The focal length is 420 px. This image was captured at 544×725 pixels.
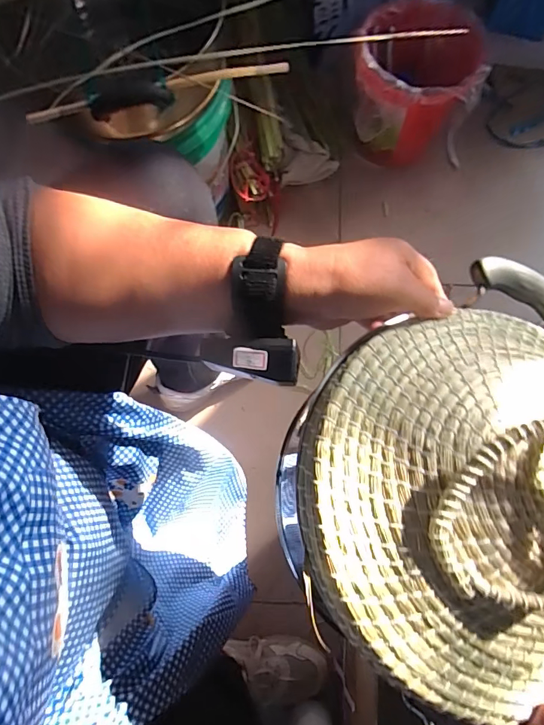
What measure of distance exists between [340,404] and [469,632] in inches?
5.98

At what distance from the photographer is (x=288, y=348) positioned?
0.970 feet

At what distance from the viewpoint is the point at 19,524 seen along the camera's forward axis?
0.660ft

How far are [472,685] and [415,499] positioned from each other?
4.43 inches

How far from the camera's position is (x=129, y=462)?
0.449 metres

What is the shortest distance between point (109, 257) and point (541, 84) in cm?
114.9

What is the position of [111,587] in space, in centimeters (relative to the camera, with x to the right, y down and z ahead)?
(-14.4, 20.4, 35.8)

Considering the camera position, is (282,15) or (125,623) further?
(282,15)

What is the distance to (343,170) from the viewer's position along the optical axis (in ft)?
3.194

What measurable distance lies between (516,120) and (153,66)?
31.69 inches

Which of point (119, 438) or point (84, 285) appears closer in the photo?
point (84, 285)

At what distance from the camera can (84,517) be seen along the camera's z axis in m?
0.335

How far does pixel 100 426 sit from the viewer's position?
0.405m

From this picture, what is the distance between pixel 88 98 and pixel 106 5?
311mm

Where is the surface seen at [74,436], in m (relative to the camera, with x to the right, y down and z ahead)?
(-0.183, 0.072, 0.390)

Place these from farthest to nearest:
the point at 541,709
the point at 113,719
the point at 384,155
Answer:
the point at 384,155 → the point at 113,719 → the point at 541,709

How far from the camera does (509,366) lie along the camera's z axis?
0.295 m

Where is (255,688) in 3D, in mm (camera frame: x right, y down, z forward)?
(-23, 472, 555)

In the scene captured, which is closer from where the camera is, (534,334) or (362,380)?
(362,380)

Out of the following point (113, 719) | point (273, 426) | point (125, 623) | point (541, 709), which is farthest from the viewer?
point (273, 426)

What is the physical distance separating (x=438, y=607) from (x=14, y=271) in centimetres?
32.2

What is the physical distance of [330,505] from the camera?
24.4cm

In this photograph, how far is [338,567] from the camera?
23.2 centimetres
